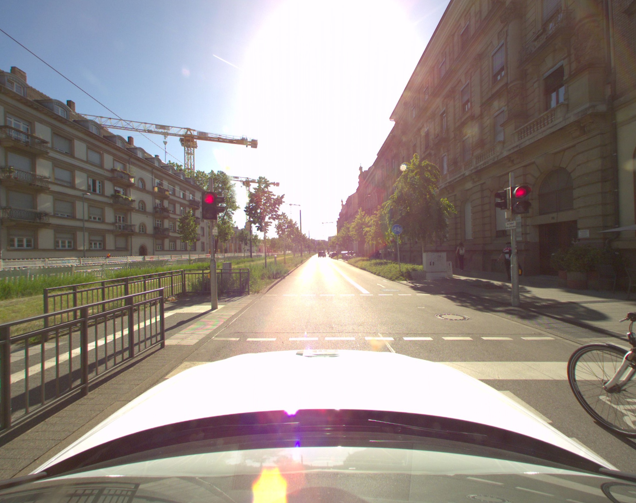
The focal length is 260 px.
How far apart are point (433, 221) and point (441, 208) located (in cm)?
202

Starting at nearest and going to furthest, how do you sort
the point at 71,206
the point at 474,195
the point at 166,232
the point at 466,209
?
1. the point at 474,195
2. the point at 466,209
3. the point at 71,206
4. the point at 166,232

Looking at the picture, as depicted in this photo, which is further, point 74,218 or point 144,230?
point 144,230

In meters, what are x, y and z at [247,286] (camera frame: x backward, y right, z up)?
(-10.18, -2.78, -1.37)

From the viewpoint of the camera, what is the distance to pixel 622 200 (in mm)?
9183

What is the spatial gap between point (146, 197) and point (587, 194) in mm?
45203

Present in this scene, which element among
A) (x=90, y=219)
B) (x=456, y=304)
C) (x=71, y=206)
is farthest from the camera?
(x=90, y=219)

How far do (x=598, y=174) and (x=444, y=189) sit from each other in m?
11.3

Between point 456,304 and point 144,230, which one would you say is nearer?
point 456,304

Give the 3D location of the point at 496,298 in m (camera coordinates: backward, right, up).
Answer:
(-8.28, 5.60, -1.45)

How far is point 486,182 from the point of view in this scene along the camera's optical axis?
1621 cm

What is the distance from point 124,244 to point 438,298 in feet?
126

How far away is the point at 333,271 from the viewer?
21.5 m

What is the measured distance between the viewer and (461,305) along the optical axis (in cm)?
754

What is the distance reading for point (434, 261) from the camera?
563 inches

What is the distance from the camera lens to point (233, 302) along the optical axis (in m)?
7.89

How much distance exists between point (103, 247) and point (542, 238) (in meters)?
39.9

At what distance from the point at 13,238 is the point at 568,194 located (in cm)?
3740

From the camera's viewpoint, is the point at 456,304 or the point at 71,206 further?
the point at 71,206

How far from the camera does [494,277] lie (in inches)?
529

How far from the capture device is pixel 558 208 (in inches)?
469

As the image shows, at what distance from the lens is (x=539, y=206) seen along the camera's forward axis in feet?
42.2

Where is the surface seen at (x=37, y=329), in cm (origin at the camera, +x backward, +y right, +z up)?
(-507, -555, -153)
